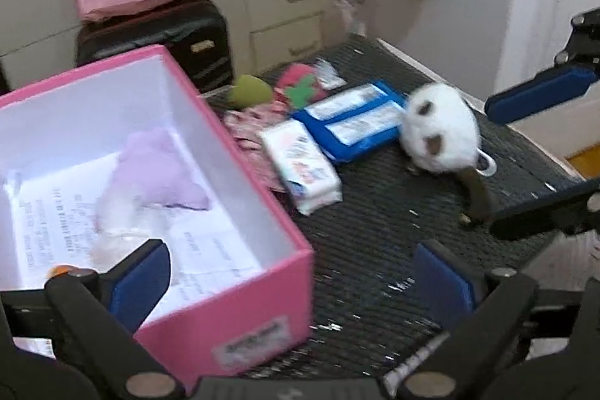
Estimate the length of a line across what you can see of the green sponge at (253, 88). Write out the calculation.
True size ≈ 4.5 cm
Edge pixels: (229, 95), (268, 85)
Size in the image = √((268 − 229)² + (95 − 85)²) = 40 px
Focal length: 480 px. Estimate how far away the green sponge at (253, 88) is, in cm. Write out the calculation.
Depth = focal length × true size ÷ size in the image = 480 × 4.5 ÷ 40 = 54.0 cm
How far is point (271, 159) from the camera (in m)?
0.441
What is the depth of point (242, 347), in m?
0.283
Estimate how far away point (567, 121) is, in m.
1.223
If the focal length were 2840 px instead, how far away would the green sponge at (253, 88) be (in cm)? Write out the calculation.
Depth = focal length × true size ÷ size in the image = 2840 × 4.5 ÷ 40 = 319.5 cm
